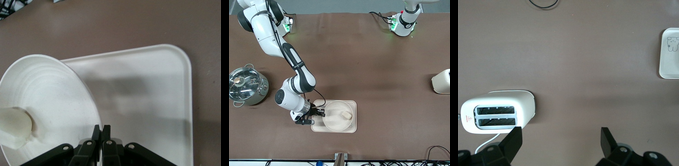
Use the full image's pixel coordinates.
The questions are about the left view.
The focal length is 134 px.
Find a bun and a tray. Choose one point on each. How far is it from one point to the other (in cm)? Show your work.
Bun: at (13, 128), depth ≈ 19.7 cm
Tray: at (145, 90), depth ≈ 19.6 cm
Offset across the image ≈ 20.4 cm
Depth offset = 19.7 - 19.6 = 0.1 cm
Straight-line distance = √(offset across the image² + depth offset²) = √(20.4² + 0.1²) = 20.4 cm
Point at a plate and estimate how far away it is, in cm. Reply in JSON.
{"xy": [52, 100], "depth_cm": 20.5}
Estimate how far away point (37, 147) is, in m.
0.226
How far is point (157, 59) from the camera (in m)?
0.185
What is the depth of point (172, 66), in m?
0.176
